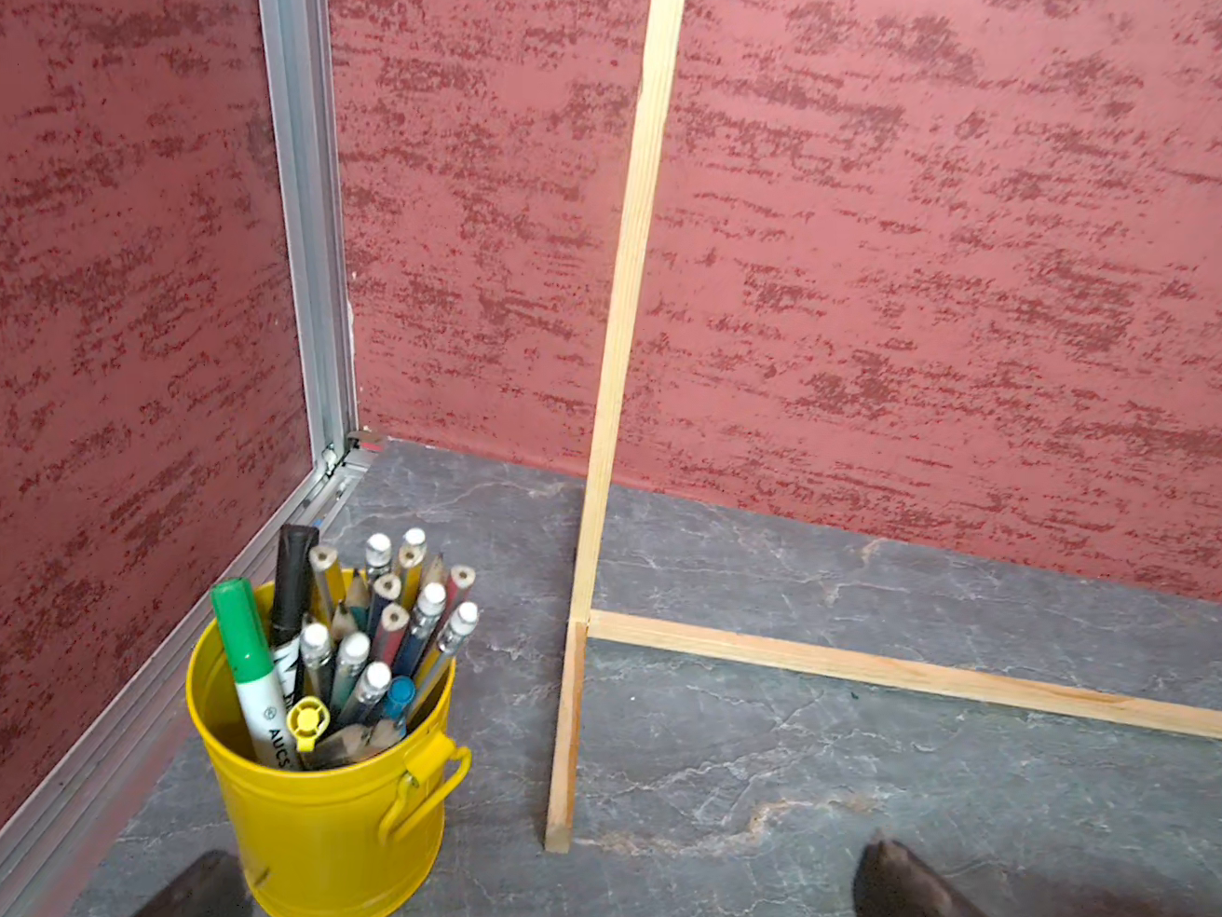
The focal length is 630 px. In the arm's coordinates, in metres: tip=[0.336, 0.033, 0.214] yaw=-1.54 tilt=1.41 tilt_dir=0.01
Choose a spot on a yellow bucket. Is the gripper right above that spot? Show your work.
Yellow bucket: at (332, 815)
Spot straight below the gripper: below the picture
Error right in the picture ≈ -0.060 m
Error up in the picture ≈ 0.070 m
Picture right, in the arm's axes = (cos(yaw), sin(yaw)) = (cos(-1.54), sin(-1.54)) = (0.031, -1.000)
Picture up, in the arm's axes = (-sin(yaw), cos(yaw)) = (1.000, 0.031)
Move = error right · picture right + error up · picture up = -0.060 · (0.031, -1.000) + 0.070 · (1.000, 0.031) = (0.068, 0.062) m
New position = tip + move = (0.336, 0.033) + (0.068, 0.062) = (0.404, 0.095) m
Length of the move = √(0.068² + 0.062²) = 0.092 m
Lined up (within 0.02 m)? 0.092 ≥ 0.02, so no
